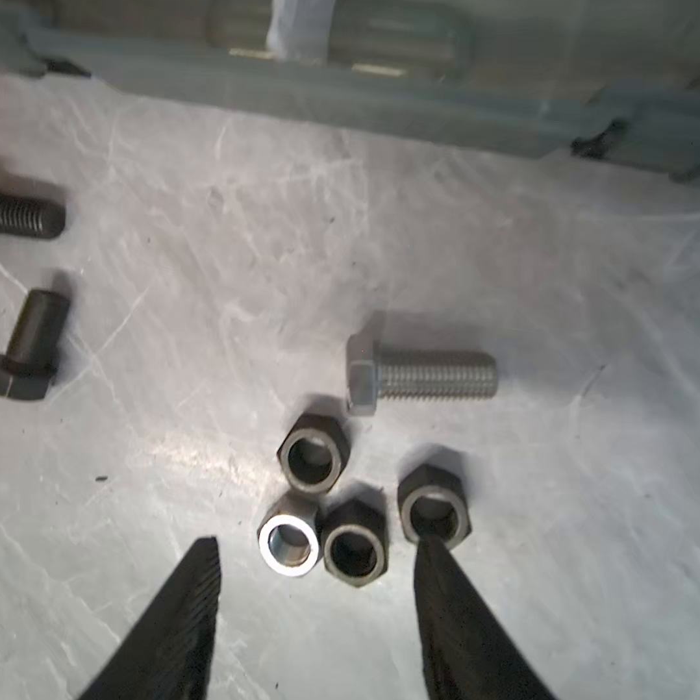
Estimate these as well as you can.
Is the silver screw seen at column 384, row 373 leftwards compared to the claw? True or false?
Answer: false
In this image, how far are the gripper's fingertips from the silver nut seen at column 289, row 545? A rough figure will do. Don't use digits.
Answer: eighty-six millimetres
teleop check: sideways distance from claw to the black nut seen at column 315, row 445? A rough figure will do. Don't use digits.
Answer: one millimetre to the right
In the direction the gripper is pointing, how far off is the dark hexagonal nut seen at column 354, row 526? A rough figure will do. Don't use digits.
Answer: forty-six millimetres
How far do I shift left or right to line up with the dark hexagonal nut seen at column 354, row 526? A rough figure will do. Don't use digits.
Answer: fifteen millimetres to the right
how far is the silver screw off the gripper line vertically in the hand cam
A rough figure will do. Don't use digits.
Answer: six millimetres up
